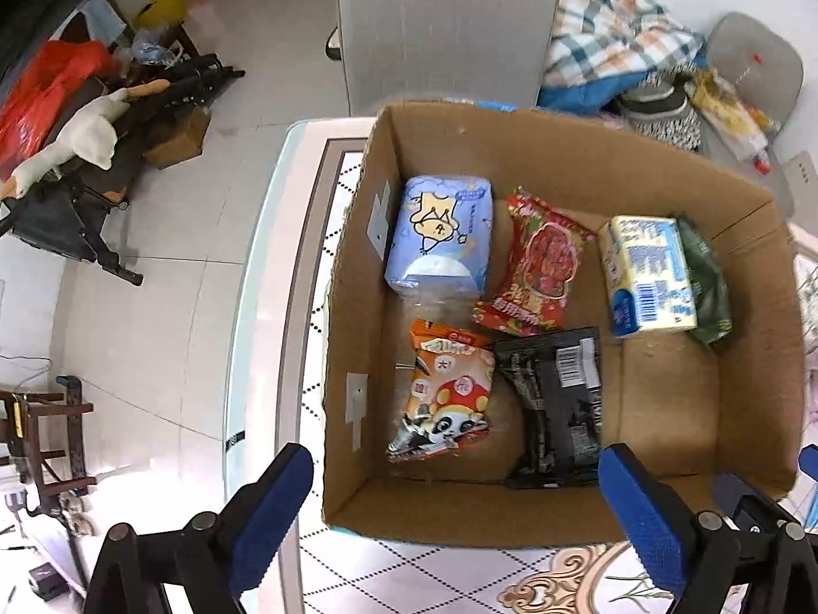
To grasp the blue tissue pack, what opening width is needed?
1. 5 centimeters
2. 7 centimeters
2. 7 centimeters

how far between the black pouch located at (552, 370) and the cardboard box located at (698, 412)
1. 9 centimeters
2. 16 centimeters
2. 16 centimeters

